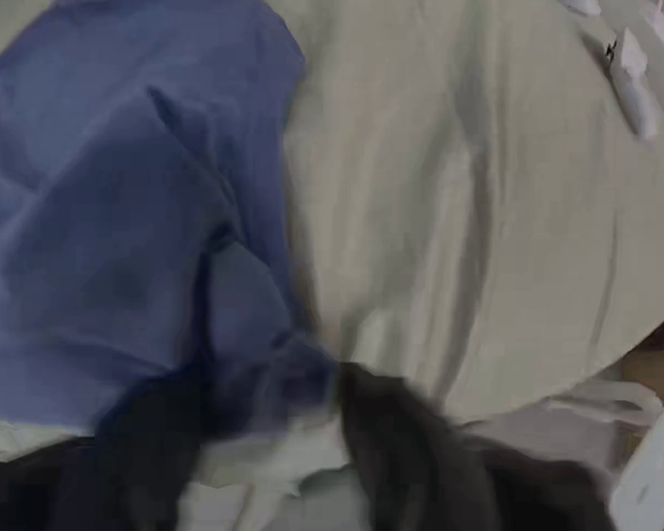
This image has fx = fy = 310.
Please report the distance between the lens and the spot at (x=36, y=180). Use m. 0.11
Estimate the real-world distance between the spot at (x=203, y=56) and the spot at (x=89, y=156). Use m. 0.08
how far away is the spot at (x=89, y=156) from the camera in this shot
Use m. 0.11
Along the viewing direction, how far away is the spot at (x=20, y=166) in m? 0.11
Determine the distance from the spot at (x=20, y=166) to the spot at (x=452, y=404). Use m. 0.26
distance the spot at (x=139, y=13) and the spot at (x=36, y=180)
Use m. 0.14
